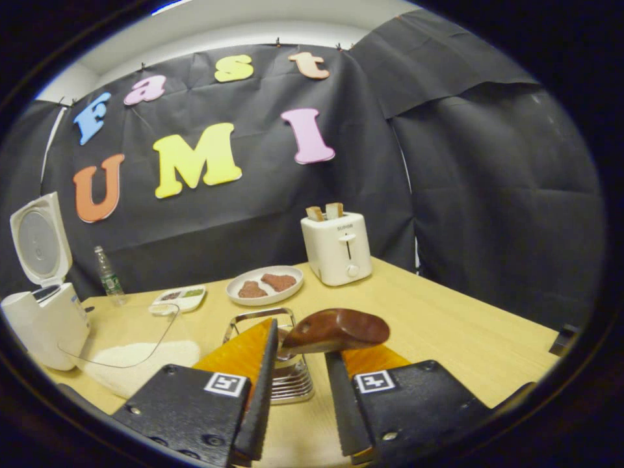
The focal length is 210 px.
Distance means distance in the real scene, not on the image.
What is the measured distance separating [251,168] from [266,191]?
0.12 meters

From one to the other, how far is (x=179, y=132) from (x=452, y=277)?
1.39 m

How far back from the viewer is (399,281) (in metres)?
0.43

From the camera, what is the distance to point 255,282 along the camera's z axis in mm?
547

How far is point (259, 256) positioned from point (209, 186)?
0.36m

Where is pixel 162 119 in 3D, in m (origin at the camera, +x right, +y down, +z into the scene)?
(-0.648, -0.594, 0.604)

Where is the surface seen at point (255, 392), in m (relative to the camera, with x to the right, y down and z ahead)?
(-0.022, 0.076, 0.060)

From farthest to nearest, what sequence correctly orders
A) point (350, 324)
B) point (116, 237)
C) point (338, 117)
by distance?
1. point (338, 117)
2. point (116, 237)
3. point (350, 324)

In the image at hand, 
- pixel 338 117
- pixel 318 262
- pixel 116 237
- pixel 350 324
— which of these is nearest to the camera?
pixel 350 324

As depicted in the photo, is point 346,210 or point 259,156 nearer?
point 259,156

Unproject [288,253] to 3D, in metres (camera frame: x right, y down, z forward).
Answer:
(-0.090, 0.083, 0.789)

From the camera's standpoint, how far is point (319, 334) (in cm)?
9.2

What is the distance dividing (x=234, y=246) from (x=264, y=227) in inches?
5.39

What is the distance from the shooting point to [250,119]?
72.1 centimetres

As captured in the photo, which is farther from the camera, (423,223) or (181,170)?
(423,223)

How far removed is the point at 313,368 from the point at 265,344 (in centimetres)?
16.6

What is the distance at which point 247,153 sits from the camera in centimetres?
72.7

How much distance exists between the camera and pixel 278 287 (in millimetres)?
485

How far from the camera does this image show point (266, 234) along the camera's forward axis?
2.501 ft

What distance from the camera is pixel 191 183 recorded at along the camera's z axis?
683mm

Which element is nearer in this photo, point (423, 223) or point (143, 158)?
point (143, 158)

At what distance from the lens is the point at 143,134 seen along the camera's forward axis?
0.58 metres

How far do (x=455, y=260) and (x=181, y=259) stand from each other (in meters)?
1.12
